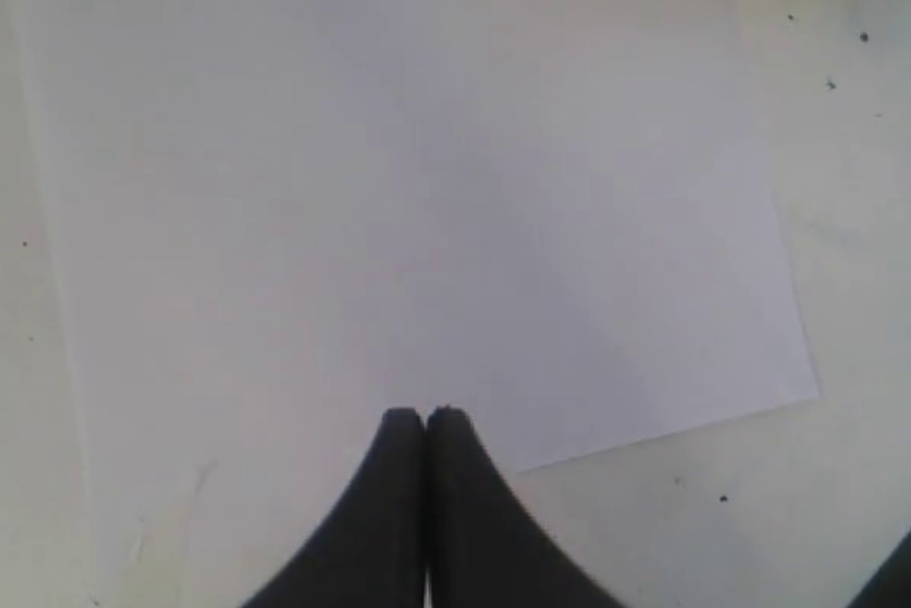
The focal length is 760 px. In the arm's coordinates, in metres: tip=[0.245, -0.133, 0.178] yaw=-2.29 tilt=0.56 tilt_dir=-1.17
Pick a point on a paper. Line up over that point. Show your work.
Paper: at (351, 184)
Going straight down, the gripper lands at: (294, 409)
Gap right in the image ≈ 0.018 m
Gap up in the image ≈ 0.085 m
Image right, in the arm's axes = (cos(yaw), sin(yaw)) = (cos(-2.29), sin(-2.29)) = (-0.659, -0.752)
Image up, in the arm's axes = (-sin(yaw), cos(yaw)) = (0.752, -0.659)
Move = gap right × image right + gap up × image up = 0.018 × (-0.659, -0.752) + 0.085 × (0.752, -0.659) = (0.052, -0.070) m
Target = tip + move = (0.245, -0.133) + (0.052, -0.070) = (0.297, -0.203) m
Length of the move = √(0.052² + (-0.070)²) = 0.087 m
Lined up before the move (within 0.02 m)? 0.087 ≥ 0.02, so no
